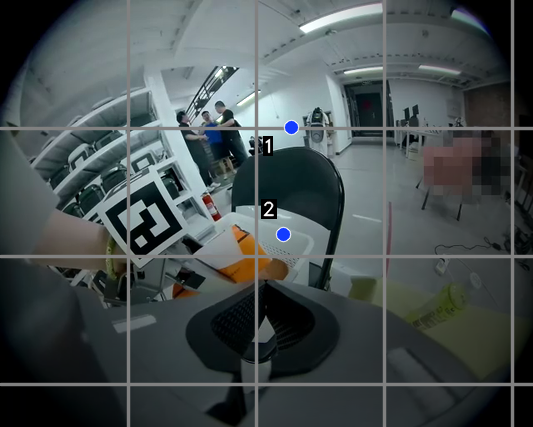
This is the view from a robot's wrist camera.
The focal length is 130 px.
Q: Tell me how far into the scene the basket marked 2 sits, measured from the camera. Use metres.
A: approximately 0.32 metres
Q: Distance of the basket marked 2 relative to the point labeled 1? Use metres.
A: approximately 4.48 metres
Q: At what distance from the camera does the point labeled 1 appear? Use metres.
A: approximately 3.58 metres
